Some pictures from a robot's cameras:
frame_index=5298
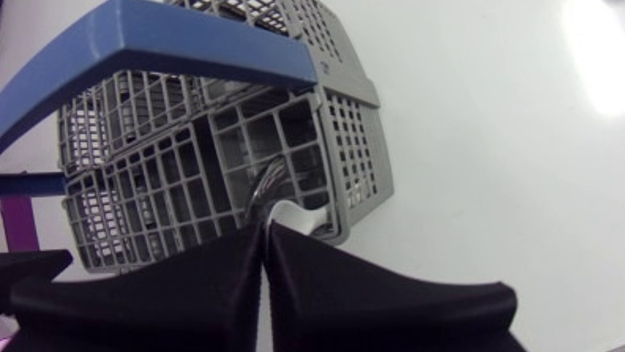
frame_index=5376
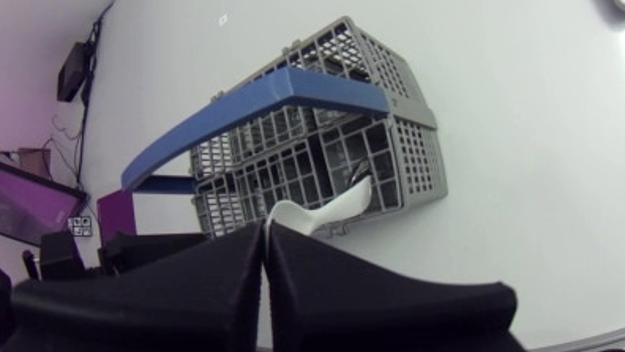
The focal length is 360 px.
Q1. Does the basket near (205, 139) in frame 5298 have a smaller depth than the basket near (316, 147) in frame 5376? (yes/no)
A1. Yes

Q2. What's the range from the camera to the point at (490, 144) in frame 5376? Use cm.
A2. 29.7 cm

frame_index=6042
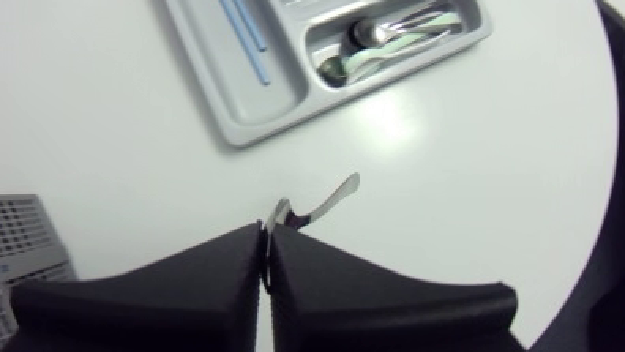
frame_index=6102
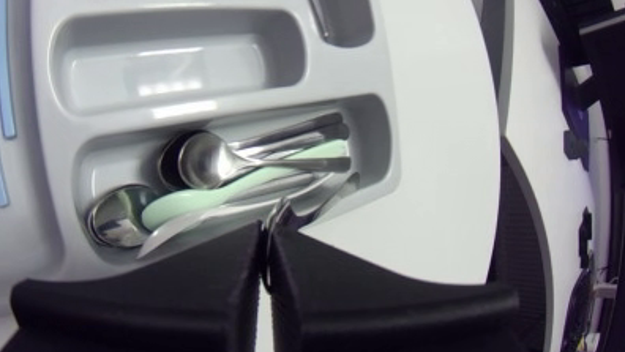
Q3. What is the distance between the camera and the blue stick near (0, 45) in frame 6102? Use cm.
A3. 11.7 cm

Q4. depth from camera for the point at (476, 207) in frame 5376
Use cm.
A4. 30.6 cm

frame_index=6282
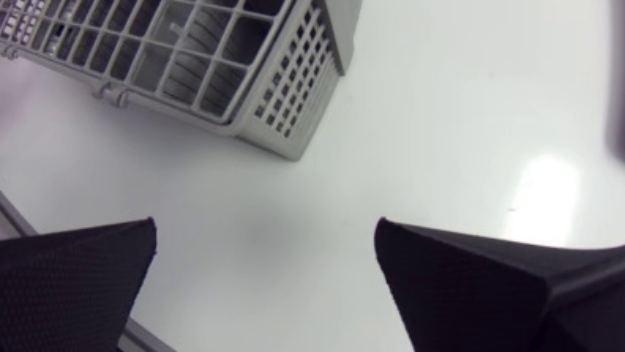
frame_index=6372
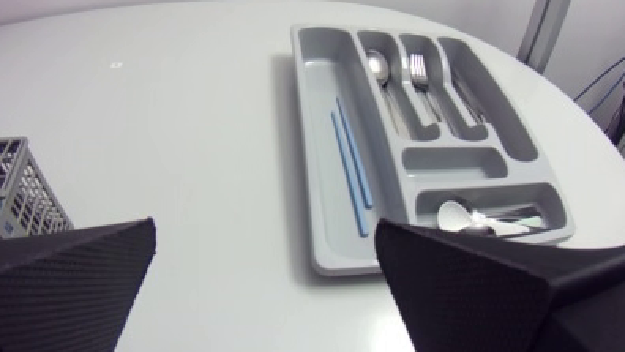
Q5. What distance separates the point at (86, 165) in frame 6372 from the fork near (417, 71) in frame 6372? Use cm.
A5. 46.5 cm

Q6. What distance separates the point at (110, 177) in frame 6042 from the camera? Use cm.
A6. 31.0 cm

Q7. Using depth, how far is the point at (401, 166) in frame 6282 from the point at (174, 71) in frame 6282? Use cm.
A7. 14.8 cm

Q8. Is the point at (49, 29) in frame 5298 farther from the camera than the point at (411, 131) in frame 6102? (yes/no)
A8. Yes

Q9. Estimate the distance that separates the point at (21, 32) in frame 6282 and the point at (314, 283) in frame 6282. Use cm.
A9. 23.6 cm

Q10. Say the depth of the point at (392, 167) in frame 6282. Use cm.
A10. 22.0 cm

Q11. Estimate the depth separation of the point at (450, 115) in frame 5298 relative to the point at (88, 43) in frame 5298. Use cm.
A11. 16.2 cm

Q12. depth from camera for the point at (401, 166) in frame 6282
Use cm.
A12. 21.9 cm

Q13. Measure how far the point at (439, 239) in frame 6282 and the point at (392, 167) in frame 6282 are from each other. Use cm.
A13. 14.6 cm

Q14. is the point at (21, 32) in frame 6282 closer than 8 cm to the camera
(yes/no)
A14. No

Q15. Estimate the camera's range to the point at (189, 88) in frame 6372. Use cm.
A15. 45.2 cm

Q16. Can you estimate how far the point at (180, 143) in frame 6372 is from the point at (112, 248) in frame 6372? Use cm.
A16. 33.1 cm

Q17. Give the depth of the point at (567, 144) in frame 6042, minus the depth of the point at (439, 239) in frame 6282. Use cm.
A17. 27.1 cm

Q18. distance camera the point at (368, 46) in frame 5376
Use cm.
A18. 25.9 cm

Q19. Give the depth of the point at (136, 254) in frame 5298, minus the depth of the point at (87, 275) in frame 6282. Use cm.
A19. 14.4 cm

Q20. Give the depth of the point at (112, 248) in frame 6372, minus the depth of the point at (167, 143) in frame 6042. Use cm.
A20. -24.1 cm

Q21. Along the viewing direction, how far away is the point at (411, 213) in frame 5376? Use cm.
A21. 34.6 cm

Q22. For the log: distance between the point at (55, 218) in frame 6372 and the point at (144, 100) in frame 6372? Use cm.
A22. 22.9 cm

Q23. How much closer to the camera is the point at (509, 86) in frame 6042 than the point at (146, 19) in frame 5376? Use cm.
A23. 35.9 cm

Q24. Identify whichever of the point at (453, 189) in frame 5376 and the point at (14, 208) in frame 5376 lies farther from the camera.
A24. The point at (14, 208) in frame 5376

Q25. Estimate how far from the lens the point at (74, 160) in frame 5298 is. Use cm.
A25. 22.8 cm

